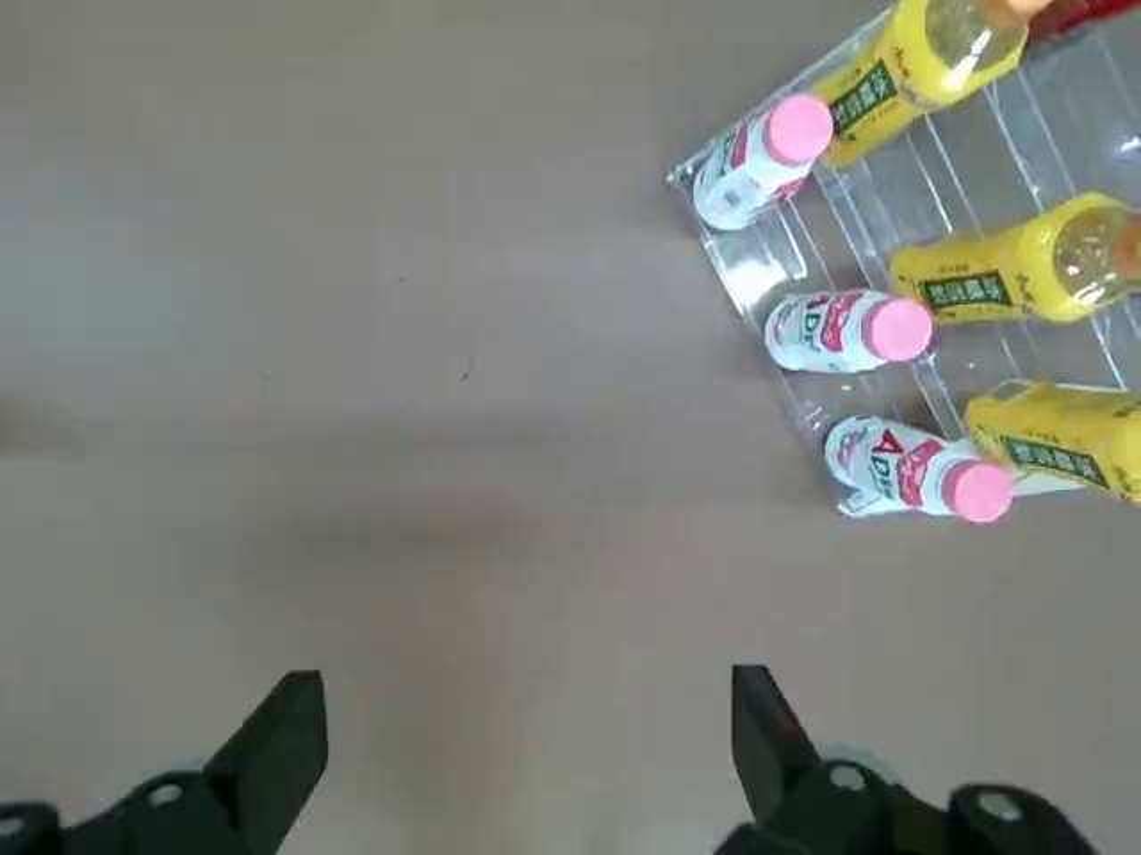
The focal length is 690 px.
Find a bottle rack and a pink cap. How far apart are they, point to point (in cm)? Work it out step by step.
Bottle rack: at (1011, 152), depth ≈ 51.6 cm
Pink cap: at (797, 132), depth ≈ 41.5 cm
Offset across the image ≈ 19.7 cm
Depth offset = 51.6 - 41.5 = 10.1 cm
Straight-line distance = sqrt(offset across the image^2 + depth offset^2) = sqrt(19.7^2 + 10.1^2) = 22.1 cm
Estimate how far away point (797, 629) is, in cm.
66.4
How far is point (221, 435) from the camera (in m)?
0.632
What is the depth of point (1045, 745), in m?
0.683
